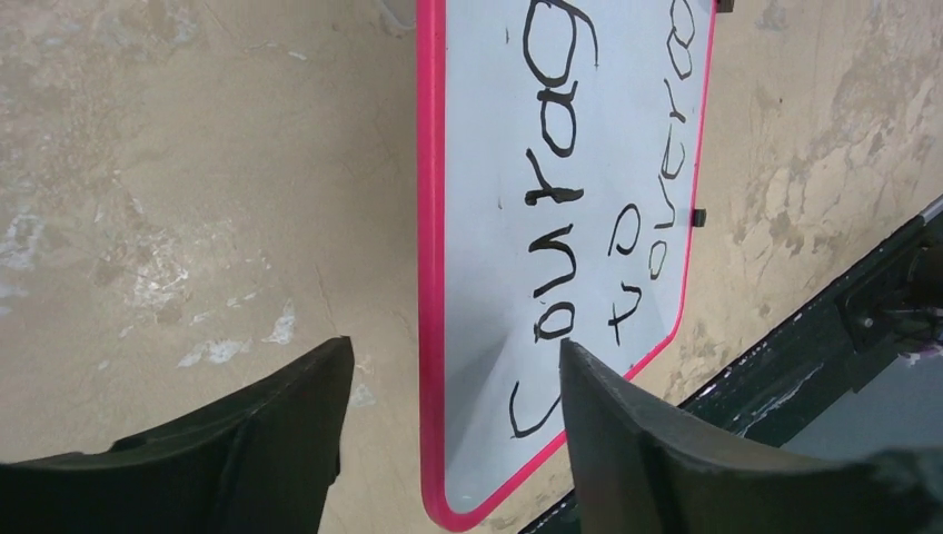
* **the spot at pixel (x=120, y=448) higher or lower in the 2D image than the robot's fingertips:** Lower.
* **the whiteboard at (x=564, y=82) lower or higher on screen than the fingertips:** Higher.
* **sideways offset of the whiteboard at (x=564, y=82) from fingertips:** 3.9 centimeters right.
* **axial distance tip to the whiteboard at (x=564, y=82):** 8.5 centimeters.
